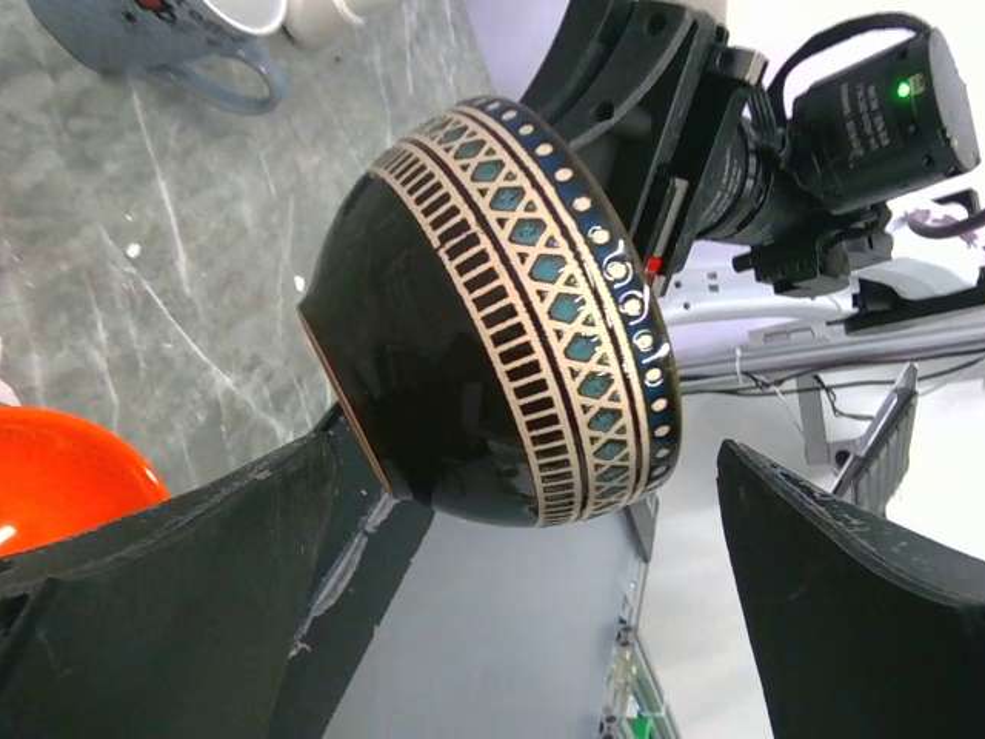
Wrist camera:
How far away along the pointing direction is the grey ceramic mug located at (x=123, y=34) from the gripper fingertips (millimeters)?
~202 millimeters.

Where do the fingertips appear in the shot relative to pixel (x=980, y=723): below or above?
Above.

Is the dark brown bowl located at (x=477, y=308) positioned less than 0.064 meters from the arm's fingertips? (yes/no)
Yes.

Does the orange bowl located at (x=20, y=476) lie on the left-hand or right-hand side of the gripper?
Left.

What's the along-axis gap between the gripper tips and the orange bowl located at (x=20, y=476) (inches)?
~1.1 inches.

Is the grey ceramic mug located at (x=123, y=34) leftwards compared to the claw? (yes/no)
Yes.

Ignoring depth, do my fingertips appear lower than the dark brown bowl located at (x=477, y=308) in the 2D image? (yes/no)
Yes.

